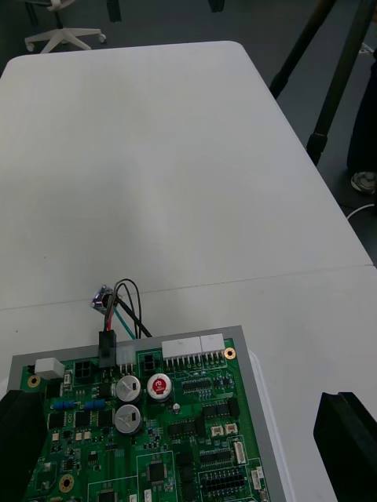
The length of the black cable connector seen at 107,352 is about 2.8 cm.
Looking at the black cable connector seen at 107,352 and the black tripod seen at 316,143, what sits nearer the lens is the black cable connector.
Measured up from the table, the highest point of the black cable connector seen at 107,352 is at 16.4 cm.
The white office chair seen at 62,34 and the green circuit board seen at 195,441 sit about 343.5 cm from each other.
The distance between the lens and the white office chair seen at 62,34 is 272.5 cm.
